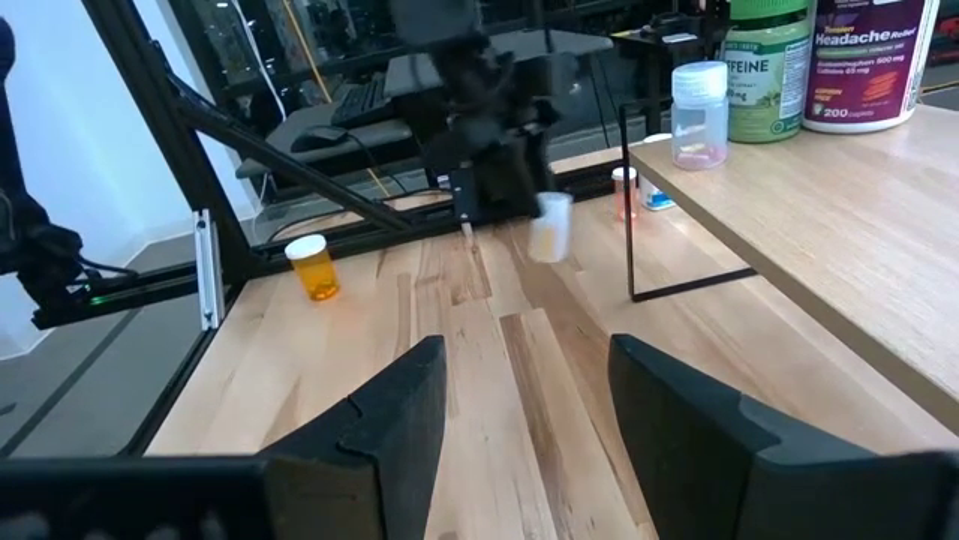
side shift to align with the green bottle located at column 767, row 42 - right 16 centimetres
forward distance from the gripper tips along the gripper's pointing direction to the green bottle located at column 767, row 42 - 23 centimetres
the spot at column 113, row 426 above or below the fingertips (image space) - below
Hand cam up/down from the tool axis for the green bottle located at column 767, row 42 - up
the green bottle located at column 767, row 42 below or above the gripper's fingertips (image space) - above
